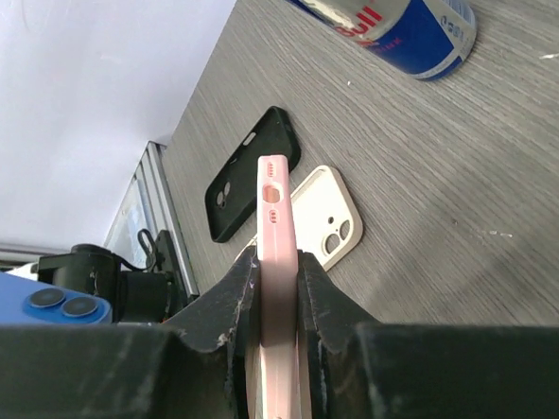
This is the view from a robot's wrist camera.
The camera is separated from the spot at x=397, y=85 by 293 millimeters.
A string stretched from the spot at x=470, y=58 to the spot at x=491, y=283 would measure 138 millimeters.
Measured from the camera, the spot at x=491, y=283 is 215 millimeters away.
A string stretched from the spot at x=465, y=311 to the spot at x=397, y=85 would measure 163 millimeters.
Along the camera's viewing axis, the spot at x=234, y=86 is 501 millimeters out.
